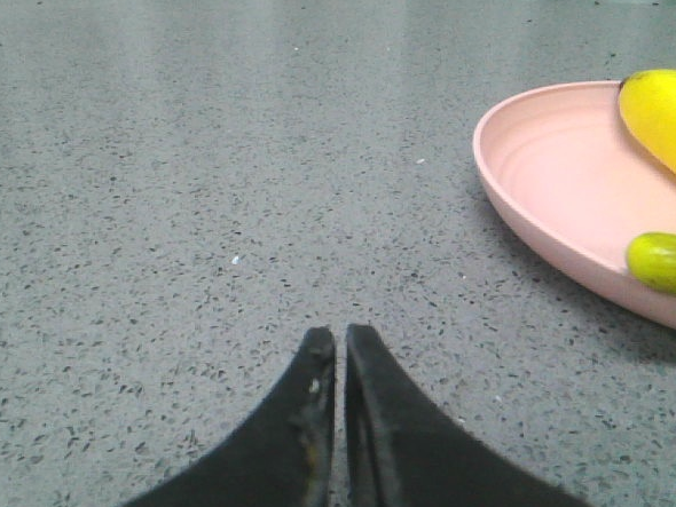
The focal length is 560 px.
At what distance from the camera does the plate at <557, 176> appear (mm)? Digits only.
273

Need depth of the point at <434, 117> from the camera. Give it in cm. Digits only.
34.2

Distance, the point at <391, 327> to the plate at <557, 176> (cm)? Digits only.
13.5

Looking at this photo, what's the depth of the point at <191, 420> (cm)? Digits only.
16.0

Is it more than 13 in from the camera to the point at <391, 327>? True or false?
False

